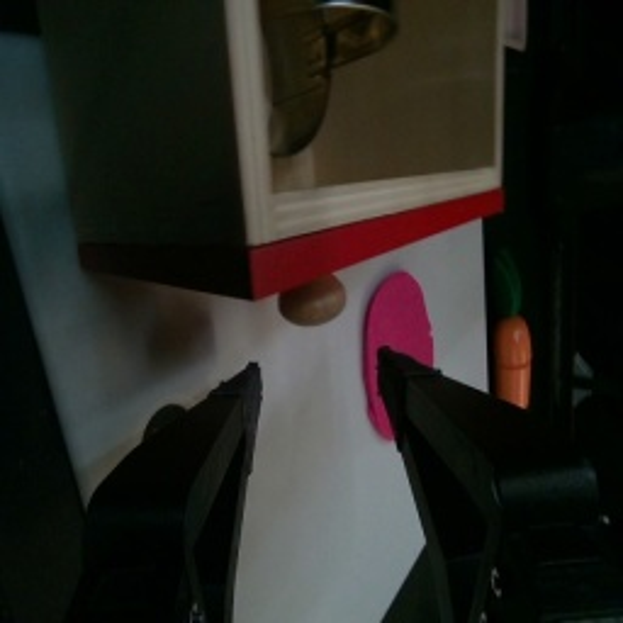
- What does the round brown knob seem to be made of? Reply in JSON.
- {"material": "wood"}
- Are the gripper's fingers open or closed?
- Open
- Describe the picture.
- A dark two-fingered gripper reaches over a white surface toward a box-like object with a red edge and a round brown knob, with a flat pink oval and an orange carrot-like item nearby.
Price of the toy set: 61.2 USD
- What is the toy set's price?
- 61.2 USD
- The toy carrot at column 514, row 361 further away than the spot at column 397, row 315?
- yes
